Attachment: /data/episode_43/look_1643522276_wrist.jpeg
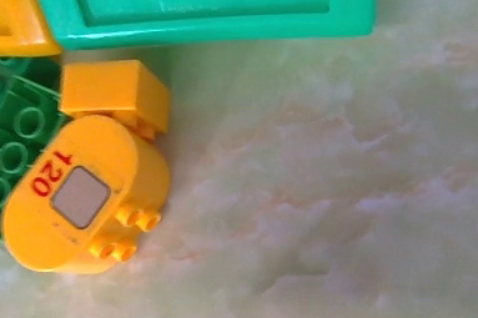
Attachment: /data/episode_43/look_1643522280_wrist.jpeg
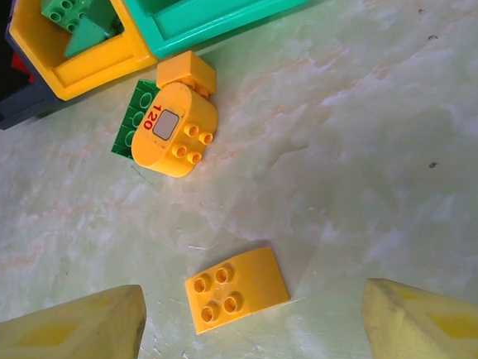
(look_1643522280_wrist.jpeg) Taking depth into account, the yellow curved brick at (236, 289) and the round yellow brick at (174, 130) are 11 cm apart.
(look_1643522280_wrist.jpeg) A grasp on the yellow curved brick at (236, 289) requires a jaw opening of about 3 cm.
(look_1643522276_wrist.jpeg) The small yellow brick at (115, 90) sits 18 cm from the camera.
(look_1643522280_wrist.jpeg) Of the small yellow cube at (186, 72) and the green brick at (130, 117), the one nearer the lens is the small yellow cube.
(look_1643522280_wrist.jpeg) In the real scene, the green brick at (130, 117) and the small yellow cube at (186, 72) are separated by 7 cm, point to point.
